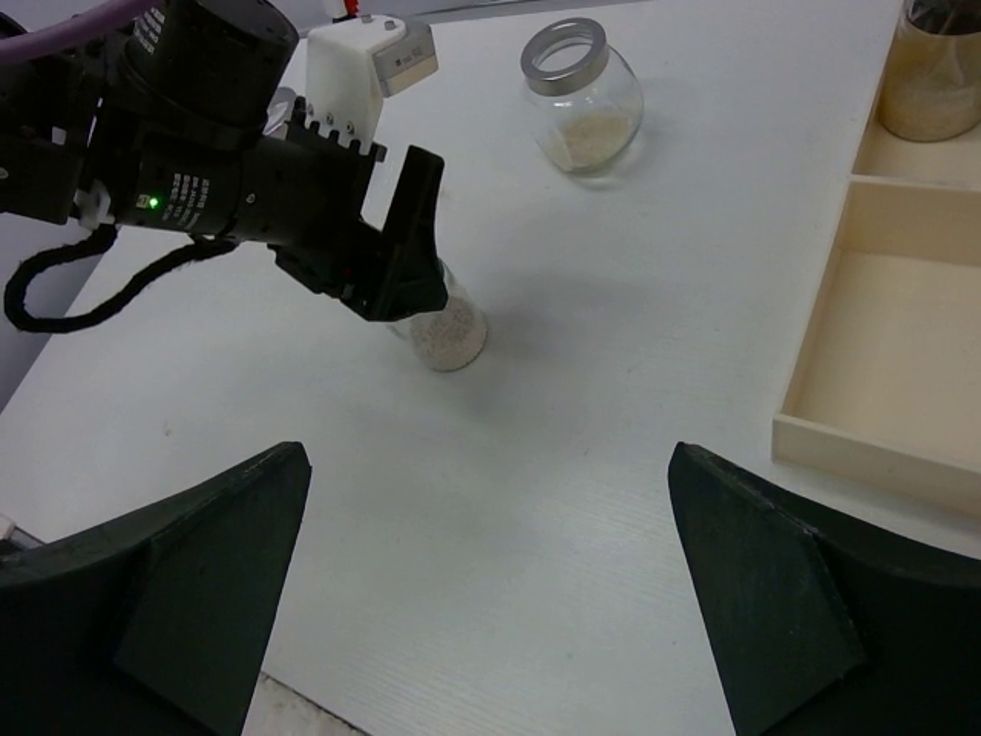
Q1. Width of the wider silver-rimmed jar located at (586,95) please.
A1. Approx. 9.0 centimeters

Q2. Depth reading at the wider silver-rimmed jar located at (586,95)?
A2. Approx. 46.5 centimeters

